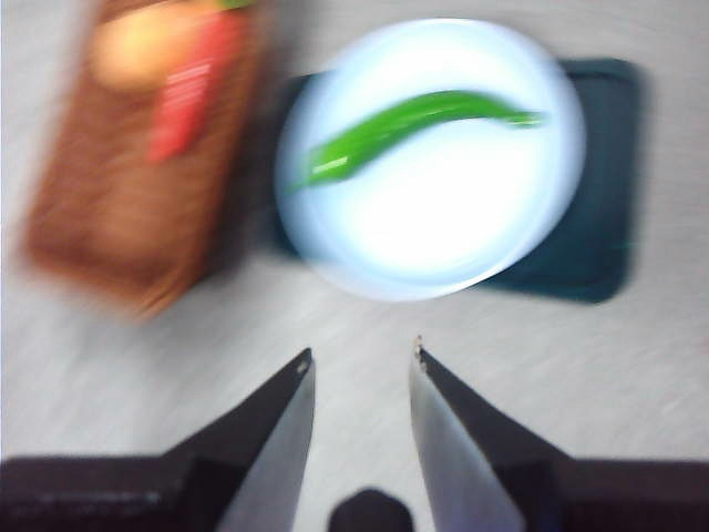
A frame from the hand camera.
Q: To keep the dark tray seen at x=579, y=263 in view, which half of the photo should you cover, the right or left?
A: Left.
Q: If this image were projected onto a see-through screen, is the dark tray seen at x=579, y=263 on the right or left for viewers on the projector's side?
A: Right.
